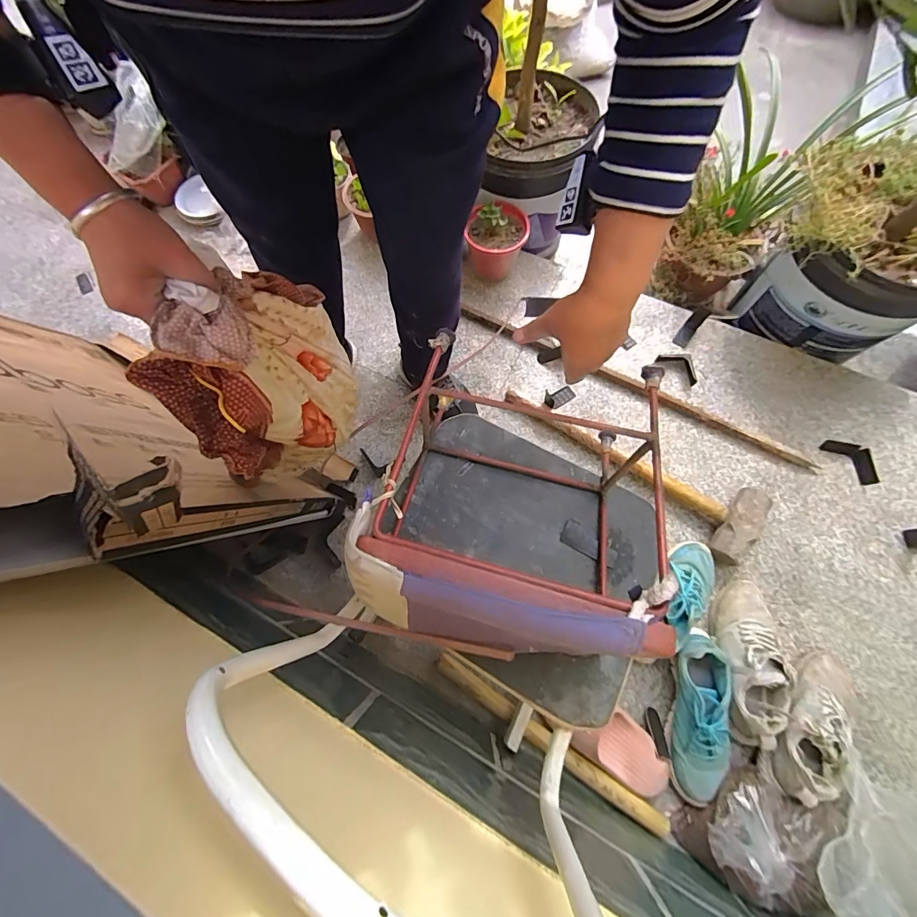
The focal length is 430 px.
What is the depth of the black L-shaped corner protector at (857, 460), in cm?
96.9
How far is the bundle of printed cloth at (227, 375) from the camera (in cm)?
49.7
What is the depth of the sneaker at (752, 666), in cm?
80.1
